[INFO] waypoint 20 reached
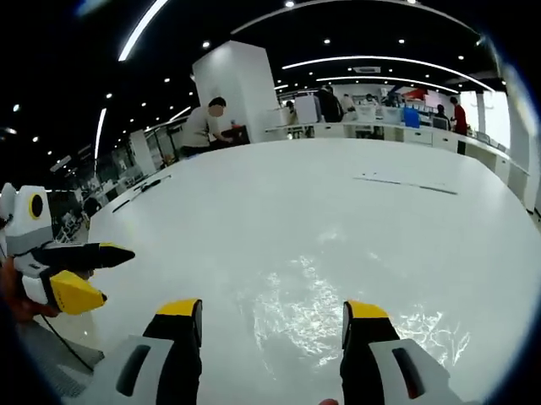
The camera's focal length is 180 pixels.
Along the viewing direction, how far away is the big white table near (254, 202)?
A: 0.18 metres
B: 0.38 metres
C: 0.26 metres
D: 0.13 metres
B
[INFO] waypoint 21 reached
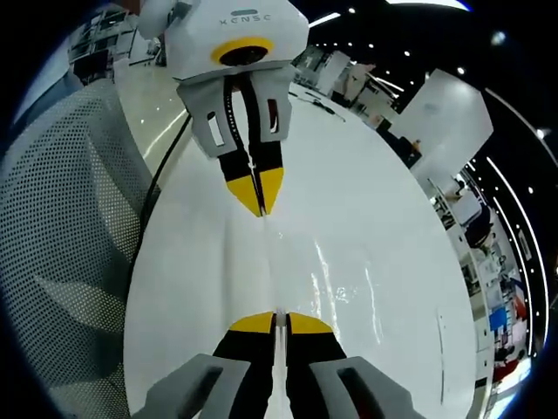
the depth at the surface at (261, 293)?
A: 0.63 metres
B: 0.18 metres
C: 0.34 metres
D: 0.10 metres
B
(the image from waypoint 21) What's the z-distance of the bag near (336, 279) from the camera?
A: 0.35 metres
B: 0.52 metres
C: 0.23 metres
C
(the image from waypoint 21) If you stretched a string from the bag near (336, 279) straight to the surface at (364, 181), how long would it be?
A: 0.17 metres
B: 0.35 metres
B
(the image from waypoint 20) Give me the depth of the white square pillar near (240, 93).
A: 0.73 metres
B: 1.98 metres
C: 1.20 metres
B
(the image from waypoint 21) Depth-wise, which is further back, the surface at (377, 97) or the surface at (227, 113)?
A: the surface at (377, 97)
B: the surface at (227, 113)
A
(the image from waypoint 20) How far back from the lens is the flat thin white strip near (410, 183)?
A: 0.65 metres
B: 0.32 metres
B
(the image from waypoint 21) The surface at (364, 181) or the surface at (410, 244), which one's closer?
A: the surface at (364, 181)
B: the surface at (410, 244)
B
